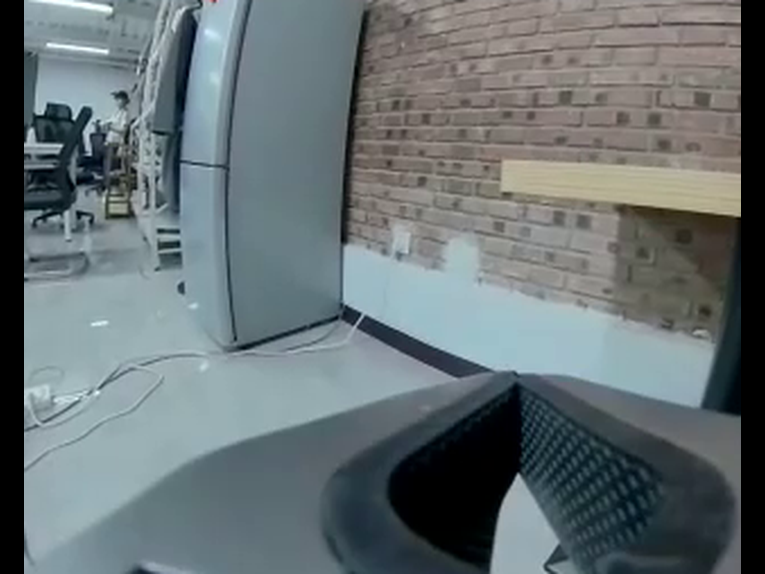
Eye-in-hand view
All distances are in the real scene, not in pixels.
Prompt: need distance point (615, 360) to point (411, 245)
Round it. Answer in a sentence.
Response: In the real scene, point (615, 360) and point (411, 245) are separated by 0.8m, point to point.

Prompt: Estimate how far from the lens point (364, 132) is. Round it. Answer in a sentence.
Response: Point (364, 132) is at a depth of 1.5m.

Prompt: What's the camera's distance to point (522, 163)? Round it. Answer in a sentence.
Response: Point (522, 163) lies at roughly 0.3m from the camera.

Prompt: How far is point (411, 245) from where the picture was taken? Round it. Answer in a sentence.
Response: Point (411, 245) sits 1.4m from the camera.

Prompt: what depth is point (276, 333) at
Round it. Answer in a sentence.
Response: Judging by eye, point (276, 333) is 1.5m from the camera.

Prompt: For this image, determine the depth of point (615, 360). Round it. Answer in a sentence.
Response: Point (615, 360) sits 0.8m from the camera.

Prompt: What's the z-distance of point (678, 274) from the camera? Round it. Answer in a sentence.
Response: Relative to the camera, point (678, 274) sits at a depth of 0.7m.

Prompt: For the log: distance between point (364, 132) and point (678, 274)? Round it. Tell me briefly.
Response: Straight-line distance, point (364, 132) to point (678, 274): 1.3m.

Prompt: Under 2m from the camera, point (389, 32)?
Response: yes

